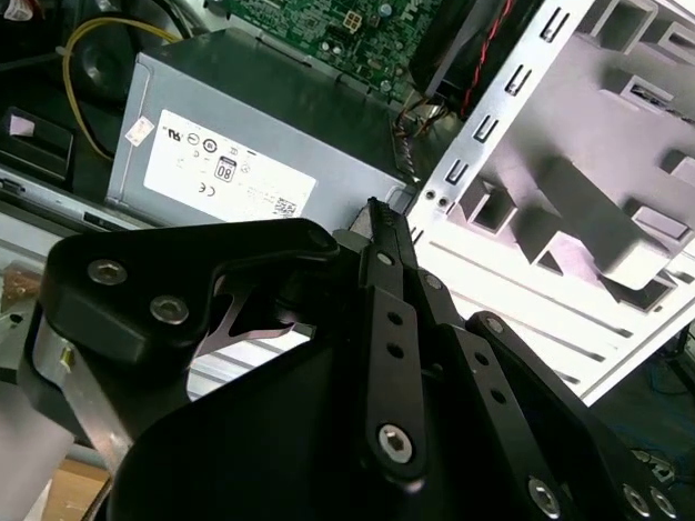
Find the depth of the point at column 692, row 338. around 118.6cm
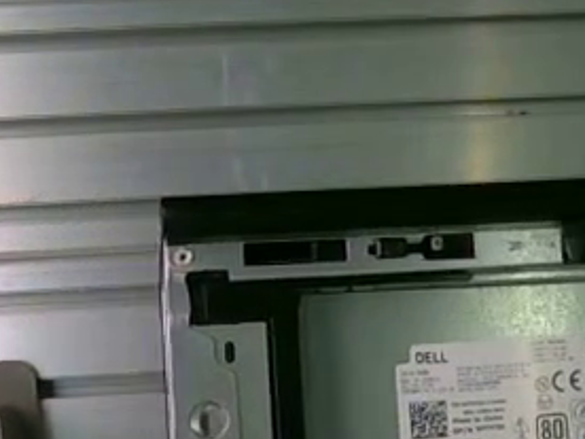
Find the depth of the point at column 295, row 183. around 39.4cm
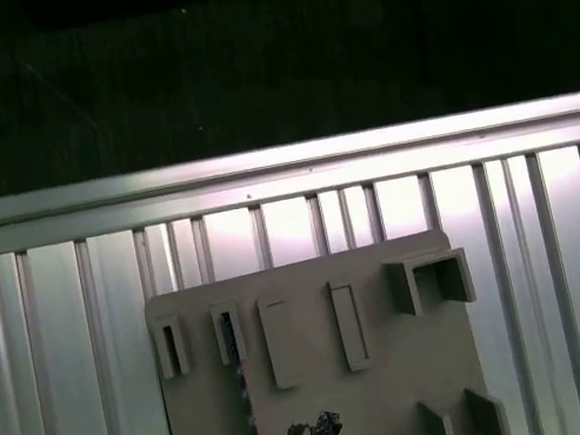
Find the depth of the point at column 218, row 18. around 114.9cm
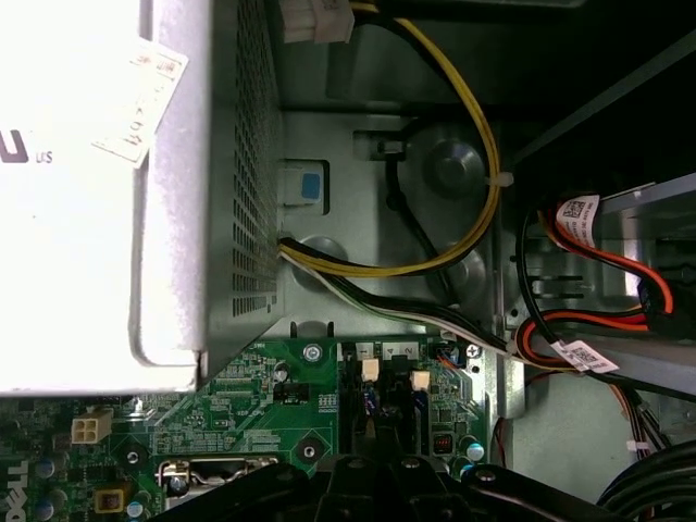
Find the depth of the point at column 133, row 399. around 18.4cm
